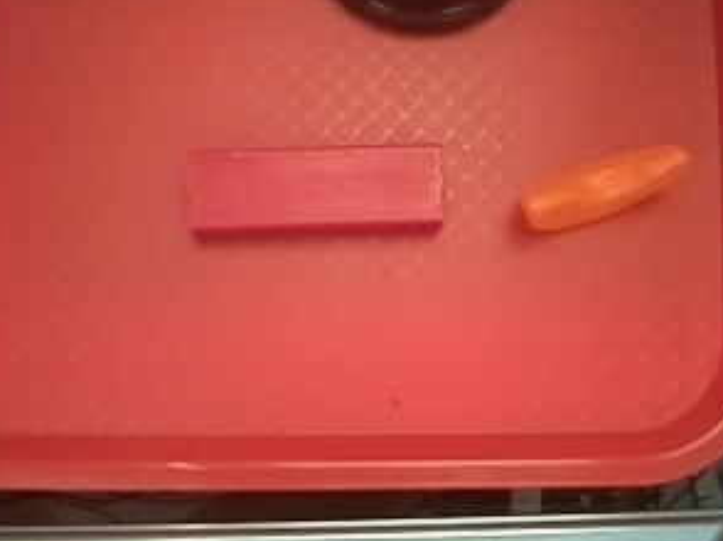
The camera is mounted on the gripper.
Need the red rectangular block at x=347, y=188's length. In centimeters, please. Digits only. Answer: 8.9
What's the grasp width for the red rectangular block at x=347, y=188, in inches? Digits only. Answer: 1.2
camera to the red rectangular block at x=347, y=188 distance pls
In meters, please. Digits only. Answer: 0.287
